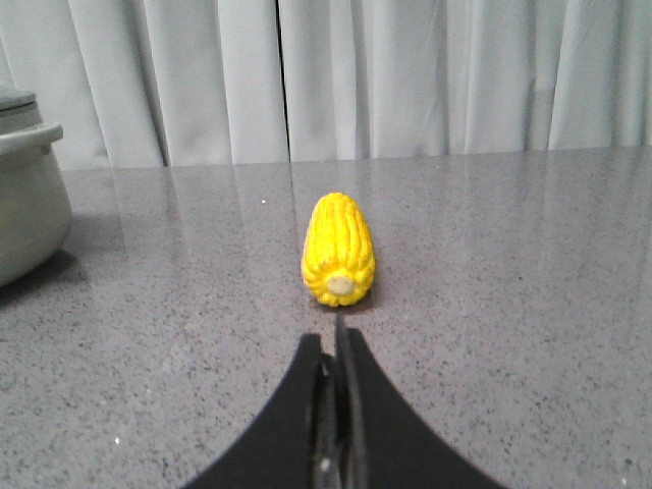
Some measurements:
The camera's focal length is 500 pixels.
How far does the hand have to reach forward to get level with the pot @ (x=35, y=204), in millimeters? 279
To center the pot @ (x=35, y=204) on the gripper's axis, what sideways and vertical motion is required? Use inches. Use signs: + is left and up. 9.1, -1.9
